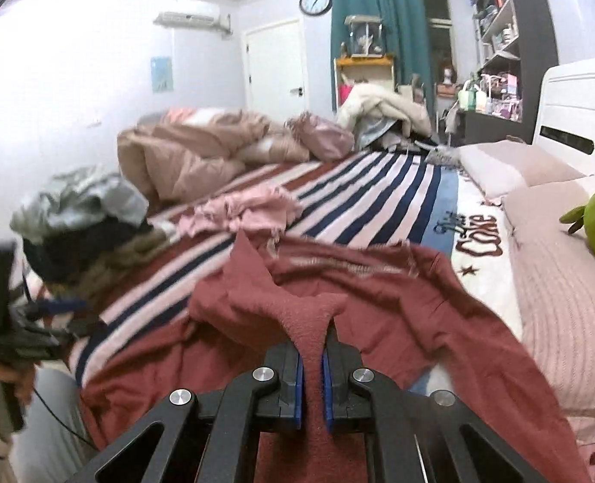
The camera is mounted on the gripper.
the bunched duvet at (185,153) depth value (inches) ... 30
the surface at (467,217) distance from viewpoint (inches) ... 22
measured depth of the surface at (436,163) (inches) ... 41
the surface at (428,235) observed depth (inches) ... 20
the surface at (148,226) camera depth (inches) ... 19
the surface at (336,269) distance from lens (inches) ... 16
